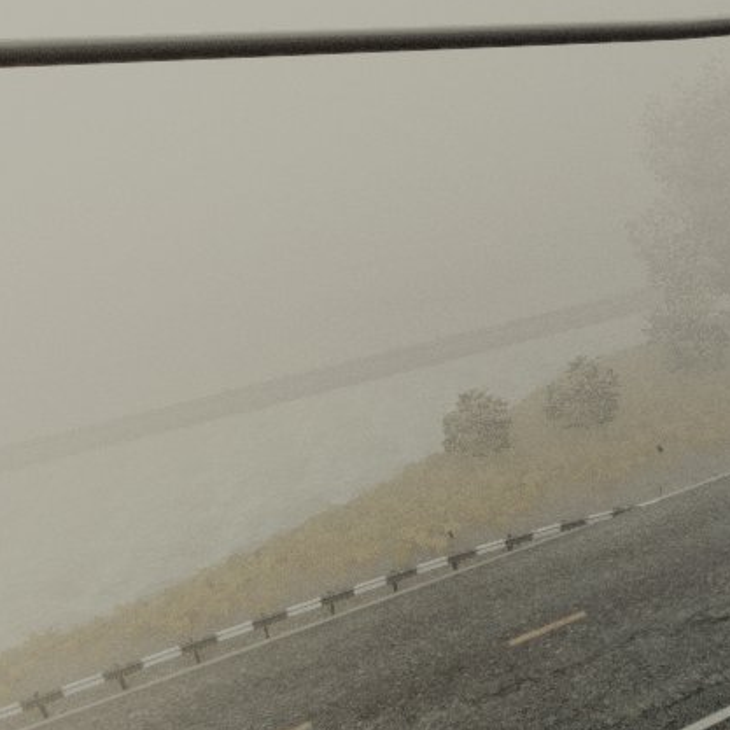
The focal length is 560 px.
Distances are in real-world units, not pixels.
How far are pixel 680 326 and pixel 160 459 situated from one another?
3201 centimetres

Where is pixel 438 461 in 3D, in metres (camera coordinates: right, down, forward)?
(3.37, 4.61, 25.71)

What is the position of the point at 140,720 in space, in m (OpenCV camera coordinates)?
(-5.56, 8.83, 12.76)

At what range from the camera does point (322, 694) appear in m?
12.6

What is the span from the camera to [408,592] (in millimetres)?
16187

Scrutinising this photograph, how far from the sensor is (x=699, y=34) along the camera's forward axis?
2.55 meters

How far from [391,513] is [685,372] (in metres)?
19.3

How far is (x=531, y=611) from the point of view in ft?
47.0

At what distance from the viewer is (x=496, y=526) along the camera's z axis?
19147mm

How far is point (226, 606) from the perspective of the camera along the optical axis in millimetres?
16705

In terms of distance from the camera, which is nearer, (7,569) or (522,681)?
(522,681)

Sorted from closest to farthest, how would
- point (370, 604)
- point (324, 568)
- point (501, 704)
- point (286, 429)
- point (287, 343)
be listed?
point (501, 704), point (370, 604), point (324, 568), point (286, 429), point (287, 343)

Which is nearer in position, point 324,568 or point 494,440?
point 324,568

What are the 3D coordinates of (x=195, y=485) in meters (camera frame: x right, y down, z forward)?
(-9.40, 6.80, 30.00)

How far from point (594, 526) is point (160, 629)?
14.3 metres

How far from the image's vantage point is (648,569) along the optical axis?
15.2 meters

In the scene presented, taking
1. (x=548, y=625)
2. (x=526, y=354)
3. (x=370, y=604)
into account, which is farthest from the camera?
(x=526, y=354)

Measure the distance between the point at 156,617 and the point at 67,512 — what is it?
53.6 feet

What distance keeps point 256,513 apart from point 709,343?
82.1ft

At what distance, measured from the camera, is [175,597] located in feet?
58.4

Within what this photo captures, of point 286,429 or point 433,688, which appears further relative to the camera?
point 286,429
